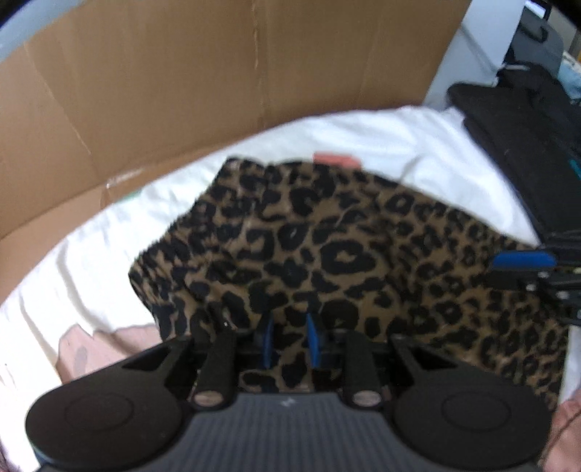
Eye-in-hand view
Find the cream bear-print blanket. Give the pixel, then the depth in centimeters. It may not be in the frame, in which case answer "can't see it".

can't see it

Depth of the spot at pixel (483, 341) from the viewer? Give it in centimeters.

15.8

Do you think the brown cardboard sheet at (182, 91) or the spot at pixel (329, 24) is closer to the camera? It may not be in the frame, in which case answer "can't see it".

spot at pixel (329, 24)

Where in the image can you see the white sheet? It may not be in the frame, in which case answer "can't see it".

(363, 138)

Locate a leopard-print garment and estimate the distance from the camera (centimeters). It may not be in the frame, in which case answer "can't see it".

(327, 254), 17.0 centimeters

